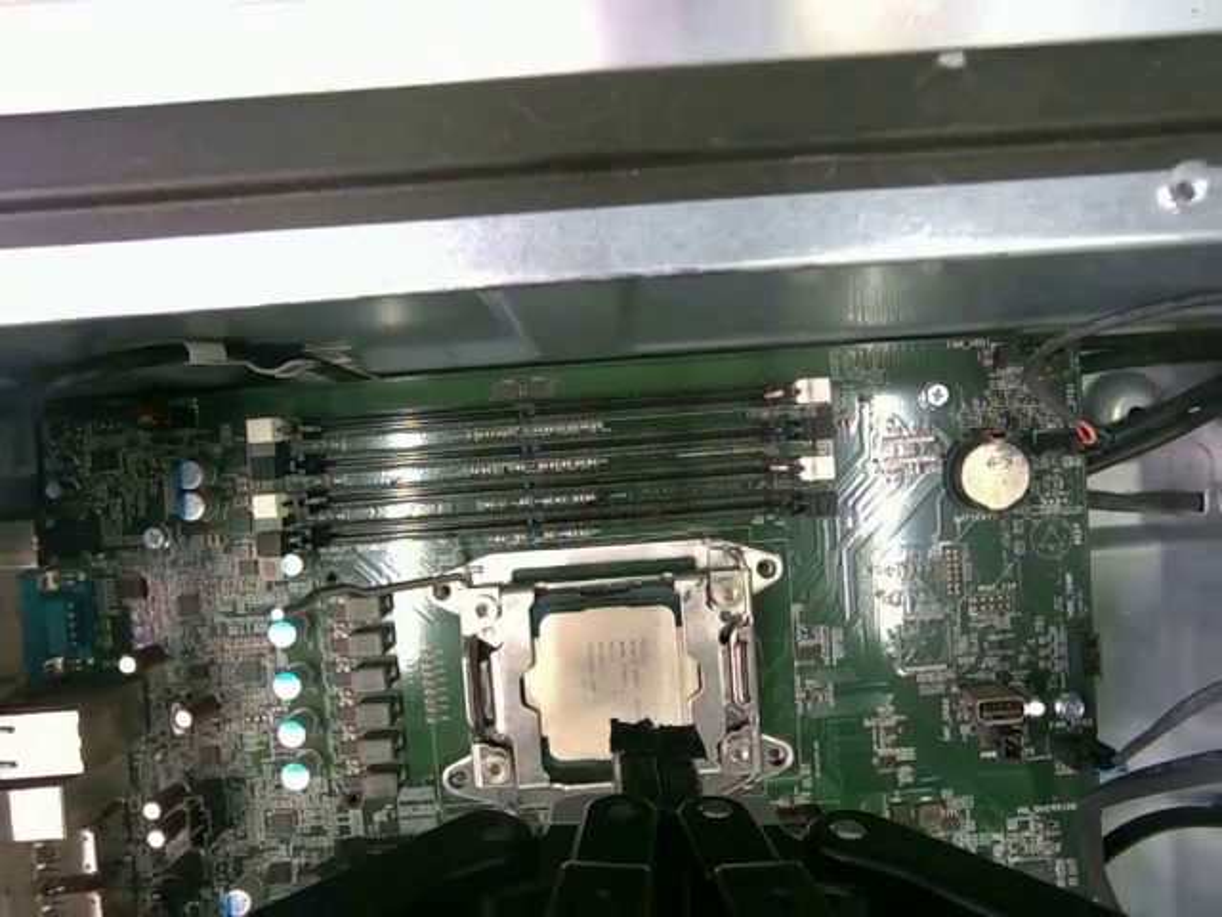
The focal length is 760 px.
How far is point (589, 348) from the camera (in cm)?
20.1
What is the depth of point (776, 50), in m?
0.068
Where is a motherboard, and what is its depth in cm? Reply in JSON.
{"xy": [384, 600], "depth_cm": 22.1}
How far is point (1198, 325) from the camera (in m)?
0.231
